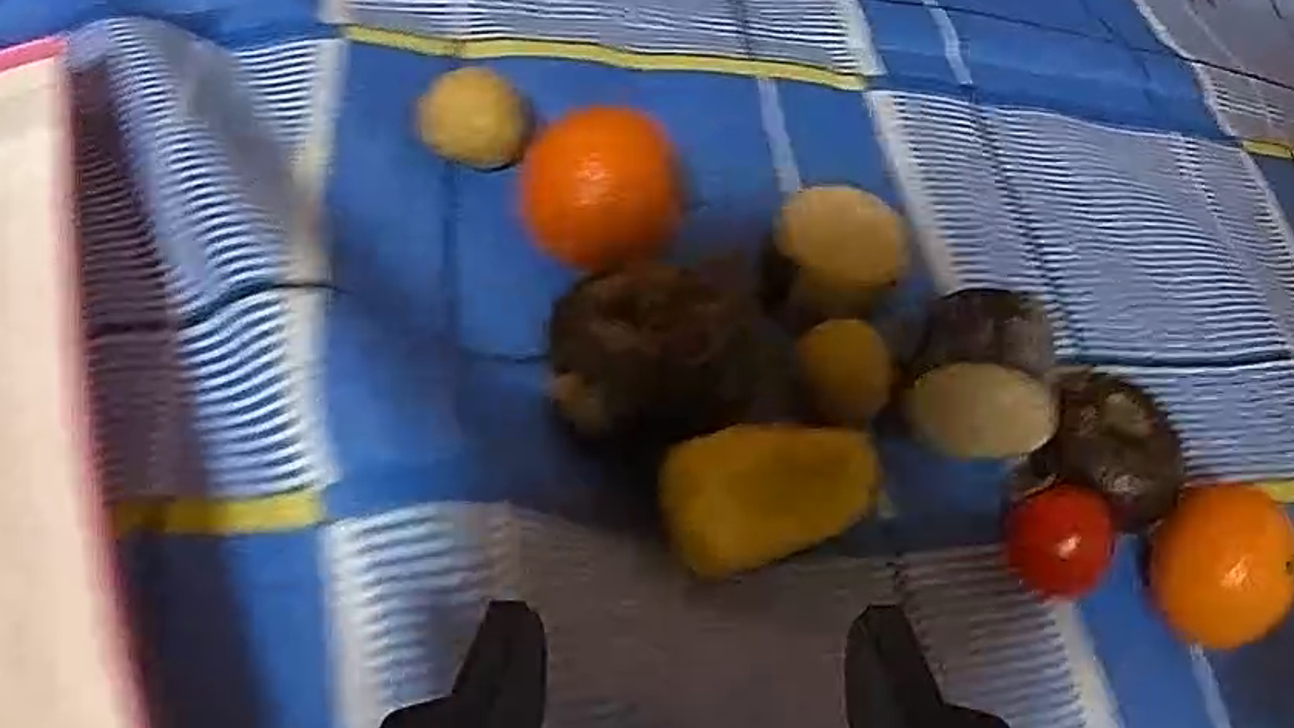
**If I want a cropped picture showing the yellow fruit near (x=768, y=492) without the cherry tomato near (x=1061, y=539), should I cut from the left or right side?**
right

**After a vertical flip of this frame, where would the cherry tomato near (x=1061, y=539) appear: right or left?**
right

